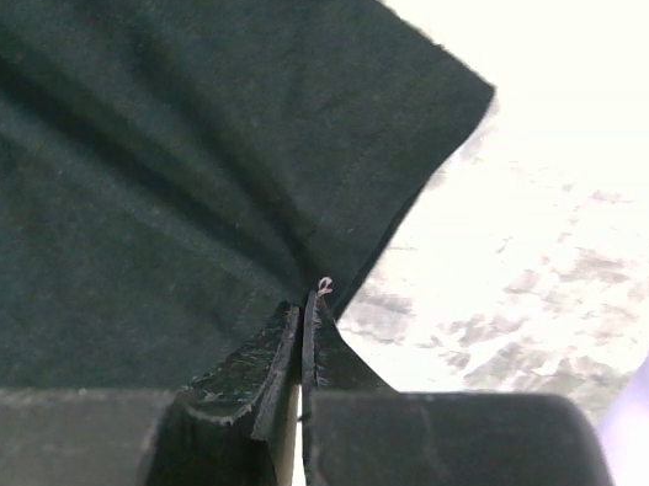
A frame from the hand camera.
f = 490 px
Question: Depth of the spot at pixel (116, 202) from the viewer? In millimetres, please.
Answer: Depth: 156 mm.

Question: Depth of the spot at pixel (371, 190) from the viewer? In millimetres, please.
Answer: Depth: 160 mm.

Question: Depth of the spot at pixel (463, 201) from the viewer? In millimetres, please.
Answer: Depth: 165 mm.

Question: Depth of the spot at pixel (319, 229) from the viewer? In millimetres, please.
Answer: Depth: 161 mm.

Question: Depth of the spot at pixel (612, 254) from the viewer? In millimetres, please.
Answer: Depth: 174 mm.

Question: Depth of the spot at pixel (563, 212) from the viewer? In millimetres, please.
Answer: Depth: 168 mm.

